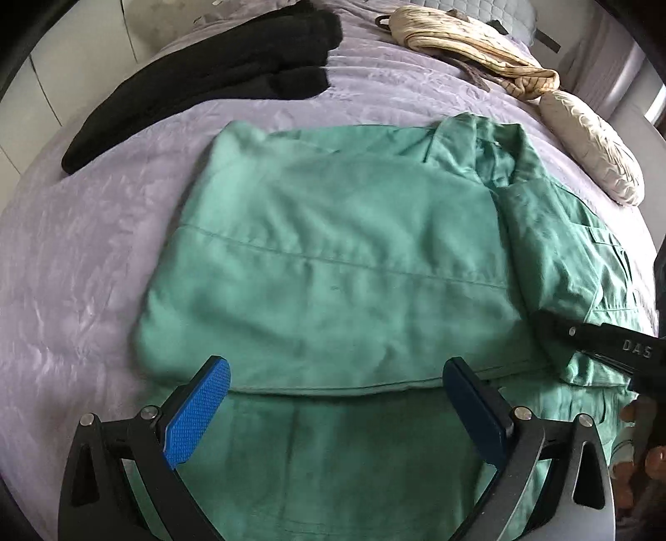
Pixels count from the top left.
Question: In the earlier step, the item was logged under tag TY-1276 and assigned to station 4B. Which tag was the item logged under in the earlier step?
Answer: The item was logged under tag TY-1276.

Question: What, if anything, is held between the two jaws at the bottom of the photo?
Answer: The two jaws are open and do not appear to be gripping anything between them.

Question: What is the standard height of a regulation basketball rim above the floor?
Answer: A regulation basketball rim stands 10 feet, or about 3.05 metres, above the floor.

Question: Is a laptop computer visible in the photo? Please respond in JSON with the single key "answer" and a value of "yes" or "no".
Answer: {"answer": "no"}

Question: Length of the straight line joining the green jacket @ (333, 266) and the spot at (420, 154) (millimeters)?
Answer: approx 144 millimeters

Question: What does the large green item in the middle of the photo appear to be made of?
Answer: It appears to be made of woven fabric.

